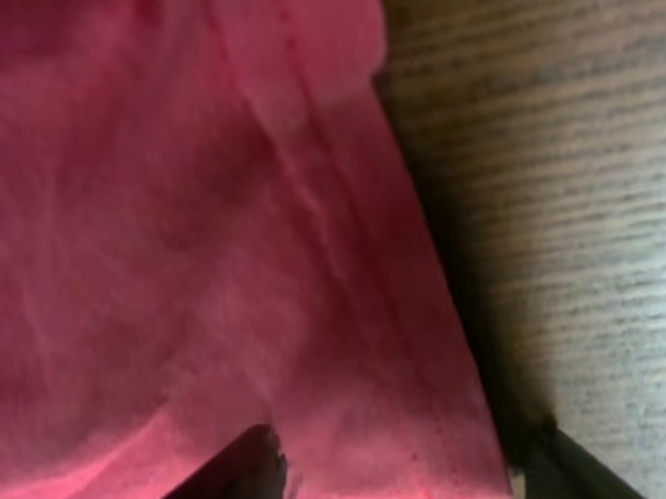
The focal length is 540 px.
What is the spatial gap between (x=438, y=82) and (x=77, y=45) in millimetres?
47

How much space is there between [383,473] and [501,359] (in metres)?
0.03

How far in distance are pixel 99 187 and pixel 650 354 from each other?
0.09m

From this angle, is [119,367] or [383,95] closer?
[383,95]

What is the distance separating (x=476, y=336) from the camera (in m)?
0.08

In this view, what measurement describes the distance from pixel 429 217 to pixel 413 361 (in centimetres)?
2.4

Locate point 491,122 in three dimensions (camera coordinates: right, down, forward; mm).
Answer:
(21, -17, 69)

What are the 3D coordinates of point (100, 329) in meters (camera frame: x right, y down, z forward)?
(-0.039, 0.014, 0.097)

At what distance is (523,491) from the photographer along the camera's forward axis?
9.7 centimetres

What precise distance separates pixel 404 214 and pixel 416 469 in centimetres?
4.8

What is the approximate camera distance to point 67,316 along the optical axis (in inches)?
3.80

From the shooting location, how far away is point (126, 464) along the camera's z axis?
0.11 m

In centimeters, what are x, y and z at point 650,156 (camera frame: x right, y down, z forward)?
(4.1, -1.2, 6.6)

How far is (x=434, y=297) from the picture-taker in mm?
81

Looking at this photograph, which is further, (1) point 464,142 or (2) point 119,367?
(2) point 119,367

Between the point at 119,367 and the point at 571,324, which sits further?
the point at 119,367

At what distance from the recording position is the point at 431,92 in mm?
69

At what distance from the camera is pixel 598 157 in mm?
68

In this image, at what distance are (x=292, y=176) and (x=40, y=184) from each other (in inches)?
1.51

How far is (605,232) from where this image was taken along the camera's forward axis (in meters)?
0.07

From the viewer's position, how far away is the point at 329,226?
0.261ft
